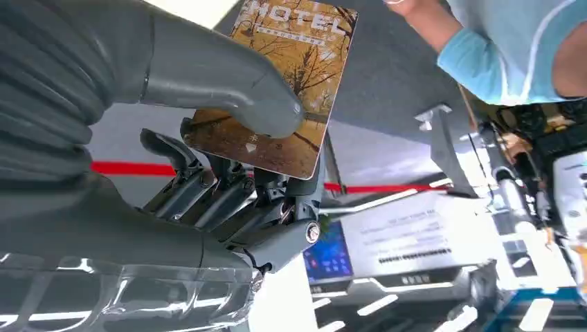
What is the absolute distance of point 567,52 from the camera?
491 mm

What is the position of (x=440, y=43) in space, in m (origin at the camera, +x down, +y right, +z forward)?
(-0.252, 0.295, 0.599)

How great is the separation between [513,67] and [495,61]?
32mm

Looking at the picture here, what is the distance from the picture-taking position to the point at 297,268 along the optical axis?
324.8cm

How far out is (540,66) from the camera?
522 mm

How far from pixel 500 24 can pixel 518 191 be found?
936 mm

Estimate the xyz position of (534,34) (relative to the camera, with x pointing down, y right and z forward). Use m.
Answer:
(-0.228, 0.411, 0.506)

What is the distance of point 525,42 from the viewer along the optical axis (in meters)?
0.520

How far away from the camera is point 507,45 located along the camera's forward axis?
0.542m

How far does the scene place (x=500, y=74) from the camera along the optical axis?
56.5 cm

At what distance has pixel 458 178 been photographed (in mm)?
2178

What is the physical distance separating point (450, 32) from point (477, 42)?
0.055m

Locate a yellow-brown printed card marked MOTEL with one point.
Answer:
(317,76)

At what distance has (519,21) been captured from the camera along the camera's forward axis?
51.7 centimetres
